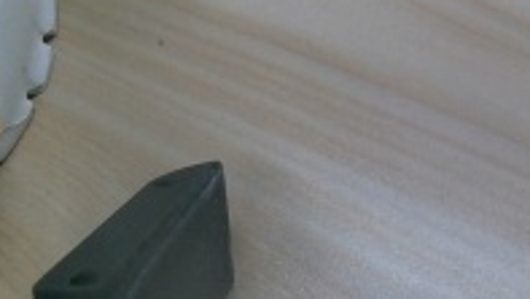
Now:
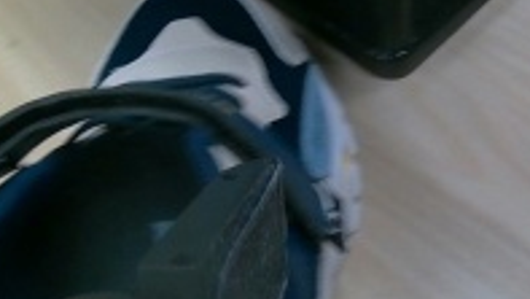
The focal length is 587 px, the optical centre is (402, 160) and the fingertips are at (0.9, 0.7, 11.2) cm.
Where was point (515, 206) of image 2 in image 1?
[321, 8]
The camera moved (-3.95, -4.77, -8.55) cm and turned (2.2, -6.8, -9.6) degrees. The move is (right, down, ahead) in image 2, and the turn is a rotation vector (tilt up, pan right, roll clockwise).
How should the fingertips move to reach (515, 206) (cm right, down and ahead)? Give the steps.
In image 1: (321, 8)
Lens distortion: small
Without the rotation = (321, 8) rotated by (-2.2, 6.8, 9.6) degrees = (415, 27)
Parallax in y = 27 - 206 = -179 px
Pixels from centre = 27 - 160 = -133 px
Depth = (focal length · move down - pixels from centre · move ahead) / parallax = (587 · (-4.77) - (-133) · (-8.55)) / (-179) = (-2799.99 - 1137.15) / (-179) = -3937.14 / (-179) = 22.0 cm
Right of the camera = (x - centre x) · depth / focal length = (515 - 402) · 22.0 / 587 = 4.2 cm
Down from the camera = (y - centre y) · depth / focal length = (206 - 160) · 22.0 / 587 = 1.7 cm
Offset = (right, down, depth) - fingertips = (4.2, 1.7, 22.0) - (0.9, 0.7, 11.2) = (3.3, 1.0, 10.8) cm
Is that point where the fingertips would close? no
